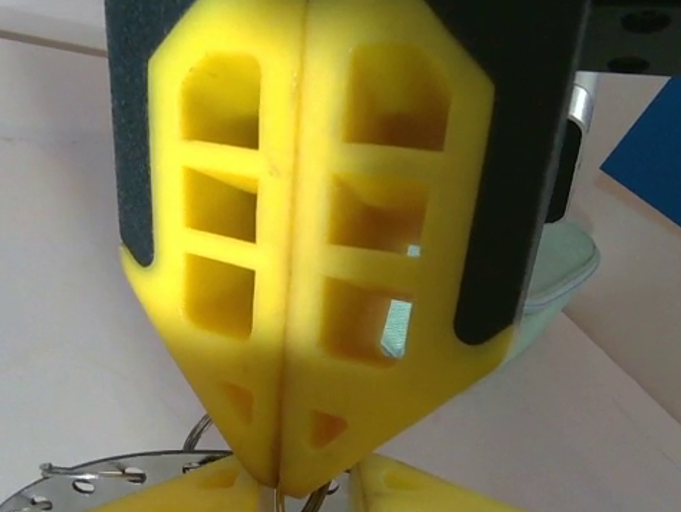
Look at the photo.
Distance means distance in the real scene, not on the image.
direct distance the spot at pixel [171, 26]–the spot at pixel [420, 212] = 32 mm
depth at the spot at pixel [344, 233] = 61 mm
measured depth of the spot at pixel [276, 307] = 64 mm
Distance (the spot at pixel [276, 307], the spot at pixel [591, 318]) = 627 mm
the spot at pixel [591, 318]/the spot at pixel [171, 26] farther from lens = the spot at pixel [591, 318]
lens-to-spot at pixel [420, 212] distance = 60 mm
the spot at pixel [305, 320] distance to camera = 63 mm
